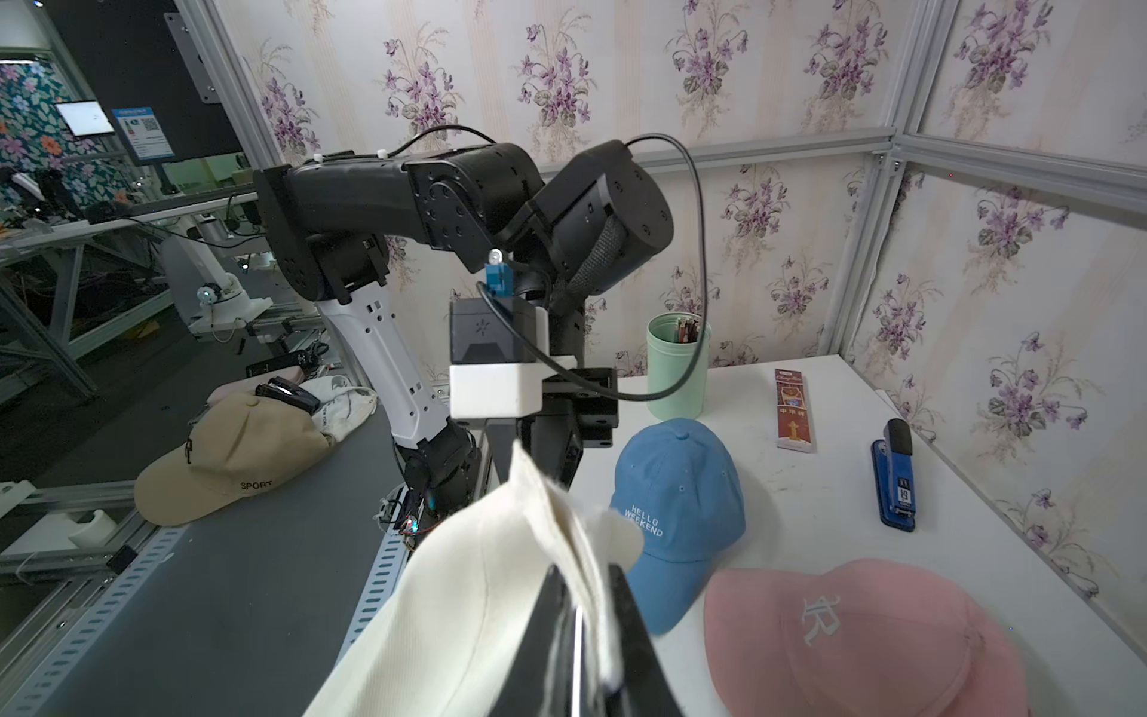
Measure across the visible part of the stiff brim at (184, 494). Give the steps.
Actual size ~ 12.4 cm
Edges: (165, 454), (197, 519)
Size in the image = sqrt((197 - 165)**2 + (519 - 454)**2) = 72 px
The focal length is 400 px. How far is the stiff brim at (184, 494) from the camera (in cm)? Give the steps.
Distance = focal length * actual size / size in the image = 400 * 12.4 / 72 = 68.9 cm
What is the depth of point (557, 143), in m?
0.67
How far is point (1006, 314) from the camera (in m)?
0.55
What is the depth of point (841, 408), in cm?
72.1
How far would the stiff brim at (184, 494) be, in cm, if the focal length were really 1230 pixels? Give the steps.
Distance = focal length * actual size / size in the image = 1230 * 12.4 / 72 = 211.8 cm
